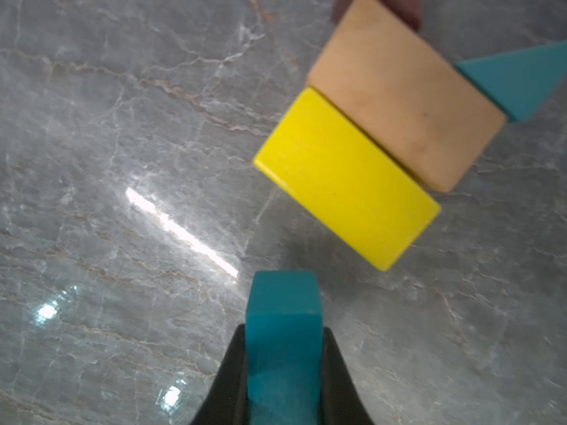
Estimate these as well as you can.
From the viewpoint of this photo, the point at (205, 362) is 13.2 centimeters away.
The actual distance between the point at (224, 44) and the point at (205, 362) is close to 14.8 centimeters.
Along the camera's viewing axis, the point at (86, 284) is 12.4 centimeters out.
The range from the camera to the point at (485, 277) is 12.1 centimeters.
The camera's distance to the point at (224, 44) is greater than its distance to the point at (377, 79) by 2.5 centimeters.
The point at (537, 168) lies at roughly 11.0 centimeters from the camera.
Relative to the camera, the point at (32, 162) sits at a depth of 11.2 centimeters.
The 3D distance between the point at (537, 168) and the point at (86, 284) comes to 22.6 centimeters.
